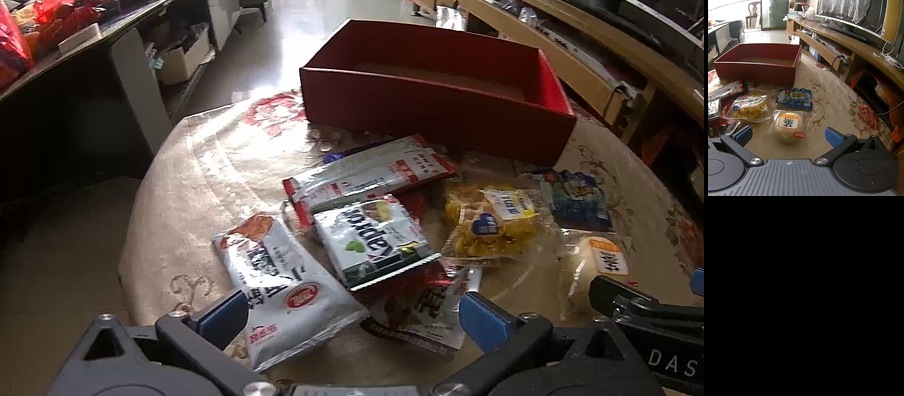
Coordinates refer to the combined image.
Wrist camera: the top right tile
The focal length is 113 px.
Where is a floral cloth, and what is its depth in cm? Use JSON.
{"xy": [827, 96], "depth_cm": 29.8}
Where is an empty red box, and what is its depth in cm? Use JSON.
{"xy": [758, 66], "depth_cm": 27.7}
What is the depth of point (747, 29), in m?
2.377
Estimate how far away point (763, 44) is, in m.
0.386
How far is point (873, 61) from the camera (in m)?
0.281
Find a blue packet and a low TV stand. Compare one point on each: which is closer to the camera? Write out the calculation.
Blue packet: pixel (795, 98), depth ~ 26.9 cm
Low TV stand: pixel (834, 45), depth ~ 49.0 cm
Compare the depths: 26.9 < 49.0
Closer: blue packet
